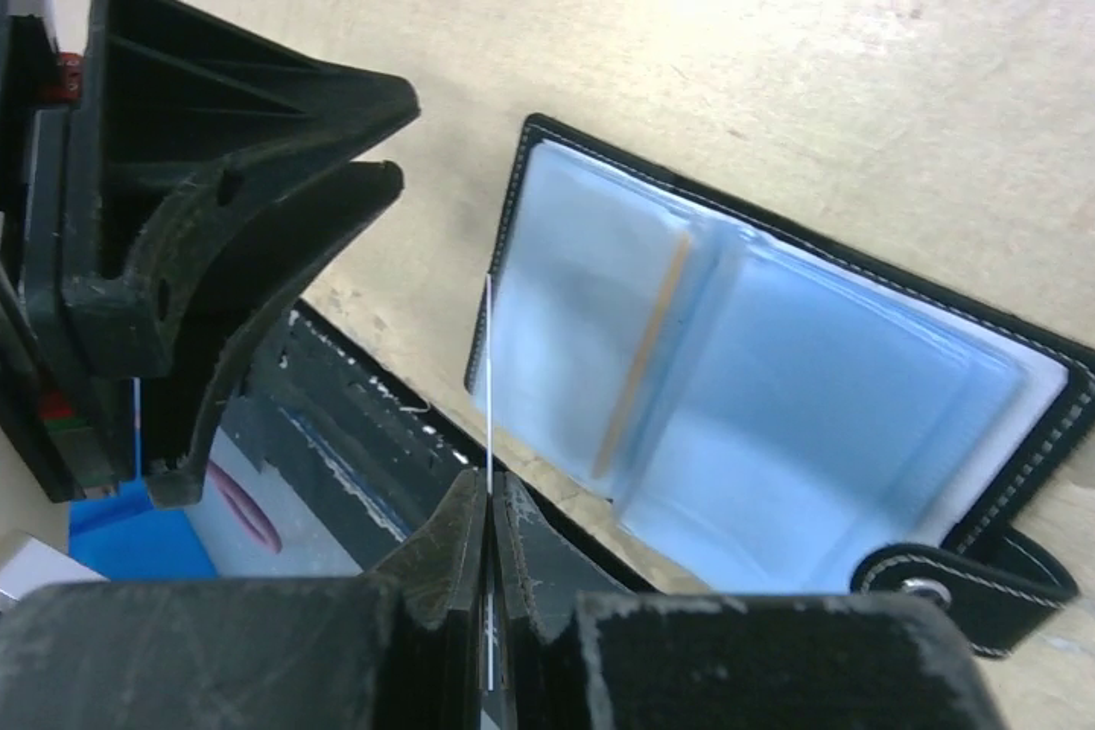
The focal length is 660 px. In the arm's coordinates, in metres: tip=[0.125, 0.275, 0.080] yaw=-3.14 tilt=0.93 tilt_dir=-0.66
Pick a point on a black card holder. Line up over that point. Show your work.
Black card holder: at (987, 574)
Where the gripper would land: (667, 414)
Gap right in the image ≈ 0.084 m
Gap up in the image ≈ -0.008 m
Image right, in the arm's axes = (cos(yaw), sin(yaw)) = (cos(-3.14), sin(-3.14)) = (-1.000, -0.002)
Image up, in the arm's axes = (-sin(yaw), cos(yaw)) = (0.002, -1.000)
Move = gap right * image right + gap up * image up = 0.084 * (-1.000, -0.002) + (-0.008) * (0.002, -1.000) = (-0.084, 0.008) m
Goal = tip + move = (0.125, 0.275) + (-0.084, 0.008) = (0.041, 0.283) m
Length of the move = sqrt((-0.084)^2 + 0.008^2) = 0.084 m
Lined up already (within 0.02 m)? 0.084 >= 0.02, so no
